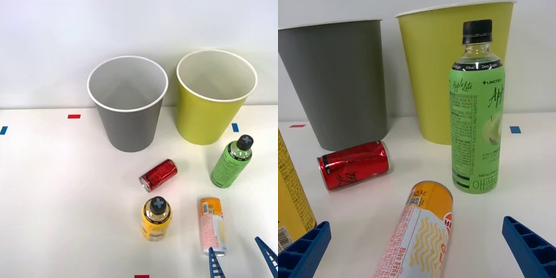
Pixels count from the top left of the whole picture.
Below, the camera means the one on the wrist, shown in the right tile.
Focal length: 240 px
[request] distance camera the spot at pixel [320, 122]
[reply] 0.461 metres.
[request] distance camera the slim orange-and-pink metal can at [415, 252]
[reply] 0.181 metres.
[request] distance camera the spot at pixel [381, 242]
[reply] 0.255 metres.
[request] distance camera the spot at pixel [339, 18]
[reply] 0.552 metres.
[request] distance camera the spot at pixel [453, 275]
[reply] 0.210 metres.
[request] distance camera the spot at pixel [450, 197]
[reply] 0.259 metres.
